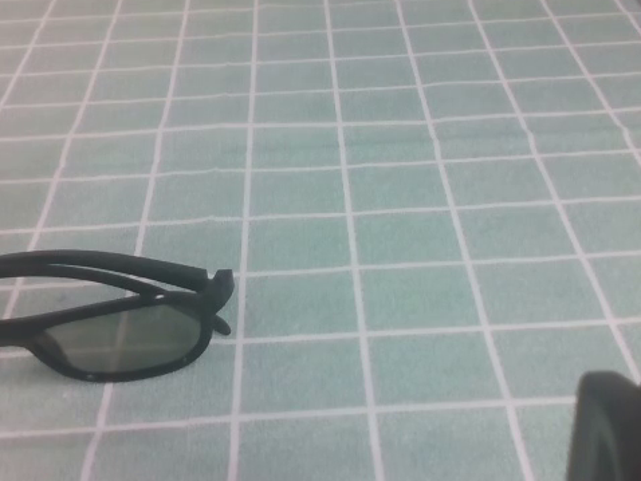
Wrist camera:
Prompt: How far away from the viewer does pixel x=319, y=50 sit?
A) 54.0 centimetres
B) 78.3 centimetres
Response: A

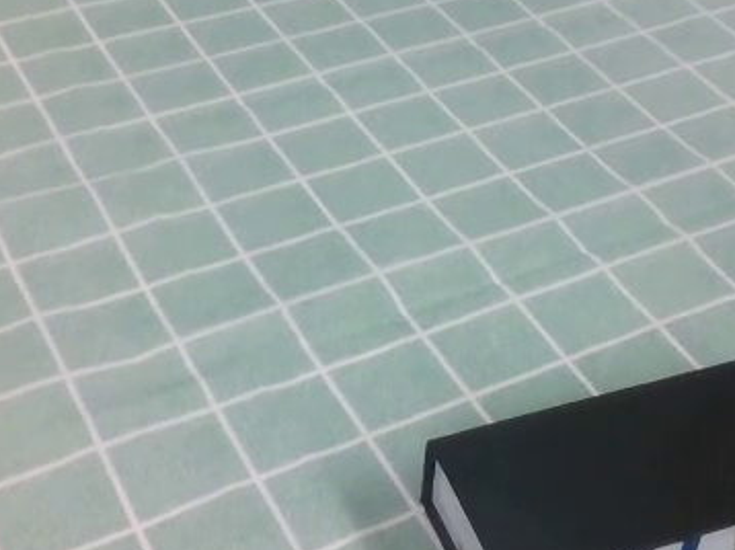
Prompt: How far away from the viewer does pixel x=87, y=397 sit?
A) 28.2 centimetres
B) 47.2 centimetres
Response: B

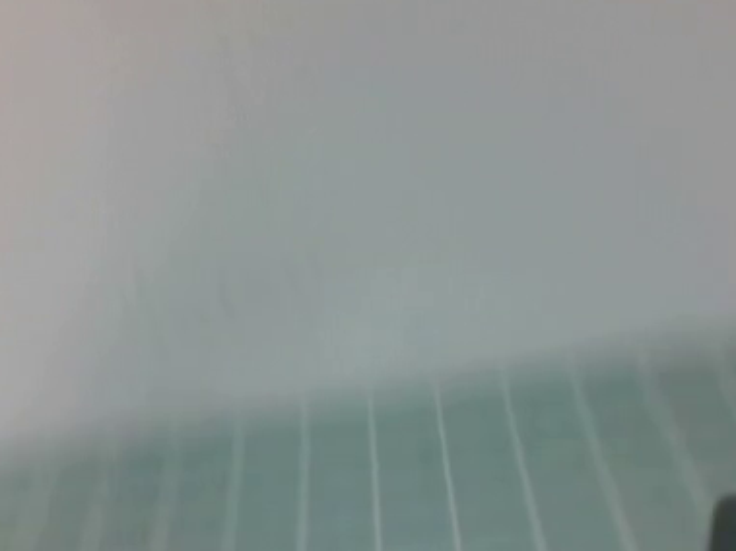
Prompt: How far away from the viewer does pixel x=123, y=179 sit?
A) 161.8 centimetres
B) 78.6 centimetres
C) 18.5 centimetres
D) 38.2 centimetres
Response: B

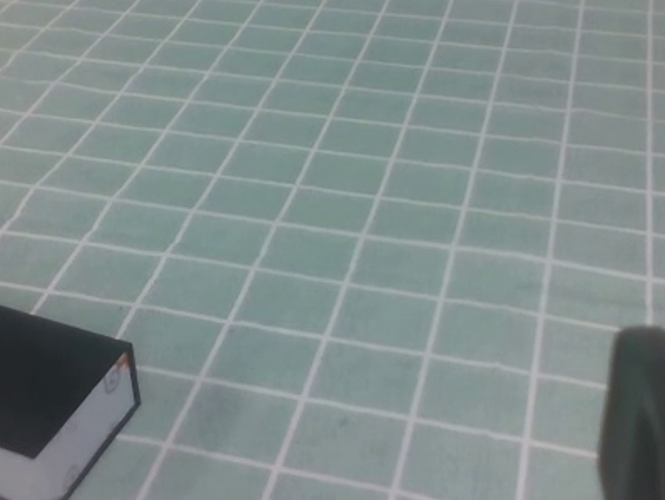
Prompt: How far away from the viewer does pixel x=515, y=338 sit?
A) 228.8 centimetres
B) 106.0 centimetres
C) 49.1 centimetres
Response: C

